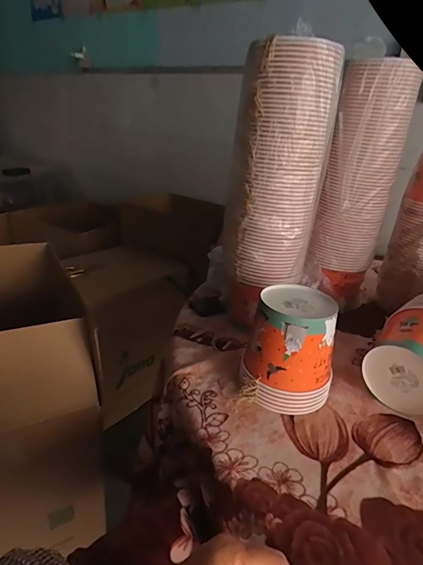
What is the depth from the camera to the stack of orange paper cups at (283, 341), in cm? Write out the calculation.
Opposite edges: (289, 284), (289, 415)
Real size across the line of sight ~ 23.0 cm
Apparent size = 415 - 284 = 131 px
Focal length ~ 370 px
Depth = focal length * real size / apparent size = 370 * 23.0 / 131 = 65.0 cm
